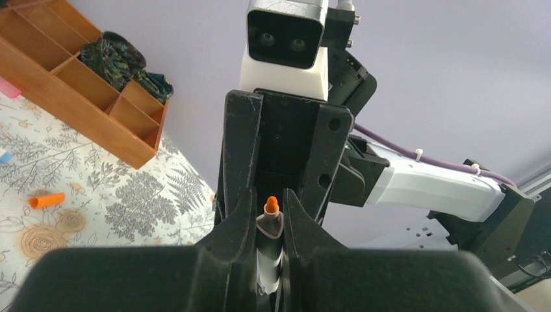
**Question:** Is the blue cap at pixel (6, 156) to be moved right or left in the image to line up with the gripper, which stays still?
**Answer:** right

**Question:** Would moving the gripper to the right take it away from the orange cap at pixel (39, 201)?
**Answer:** yes

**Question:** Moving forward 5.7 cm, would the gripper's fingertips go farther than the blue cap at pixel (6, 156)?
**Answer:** no

